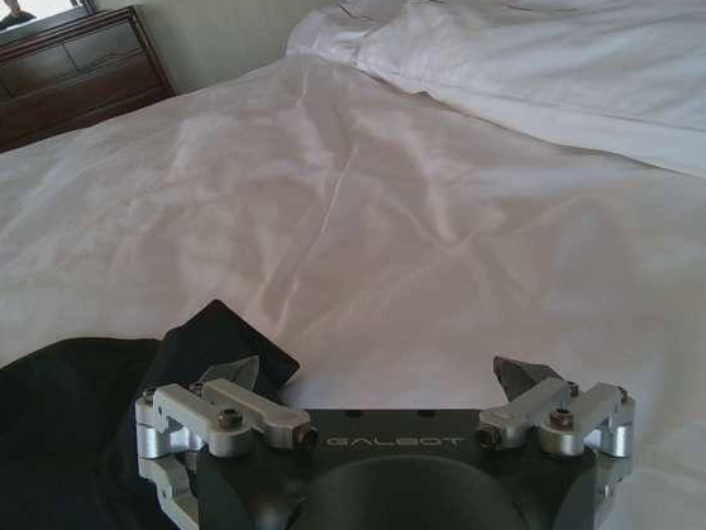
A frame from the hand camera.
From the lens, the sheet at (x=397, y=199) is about 52 centimetres away.
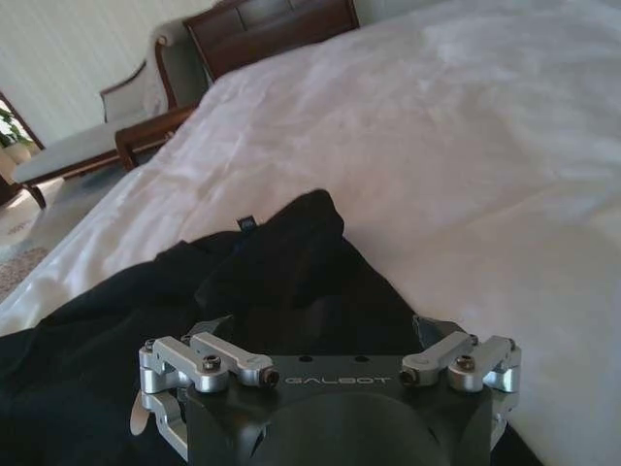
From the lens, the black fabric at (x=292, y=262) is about 32 centimetres away.
